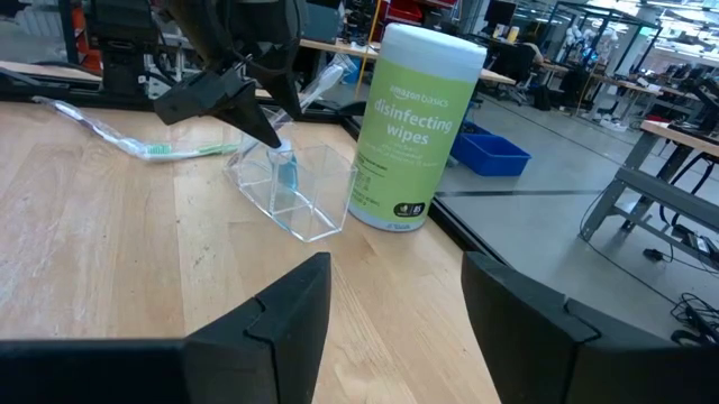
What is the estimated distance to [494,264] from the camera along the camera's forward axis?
9.4 centimetres

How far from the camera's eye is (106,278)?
0.914ft

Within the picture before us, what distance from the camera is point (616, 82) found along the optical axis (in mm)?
5045

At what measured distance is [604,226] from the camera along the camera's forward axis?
109.51 inches

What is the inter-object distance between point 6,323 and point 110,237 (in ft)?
0.323

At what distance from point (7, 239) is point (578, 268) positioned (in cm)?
248.0

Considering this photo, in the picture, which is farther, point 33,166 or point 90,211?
point 33,166

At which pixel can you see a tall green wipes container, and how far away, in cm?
(410,124), 35.9 cm

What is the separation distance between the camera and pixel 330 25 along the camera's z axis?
2178mm

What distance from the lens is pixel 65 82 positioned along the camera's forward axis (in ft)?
1.743

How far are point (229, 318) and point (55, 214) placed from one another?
36.4 cm

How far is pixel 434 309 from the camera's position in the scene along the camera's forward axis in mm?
333

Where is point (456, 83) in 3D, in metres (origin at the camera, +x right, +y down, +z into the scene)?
(0.090, -0.114, 0.341)

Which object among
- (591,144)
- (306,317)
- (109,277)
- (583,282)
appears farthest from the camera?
(591,144)

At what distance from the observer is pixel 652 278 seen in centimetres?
223.3

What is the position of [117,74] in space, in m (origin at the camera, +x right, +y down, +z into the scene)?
(-0.360, -0.191, 0.530)

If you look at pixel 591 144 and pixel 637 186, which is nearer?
pixel 637 186

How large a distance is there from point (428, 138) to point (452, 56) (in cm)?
7.9
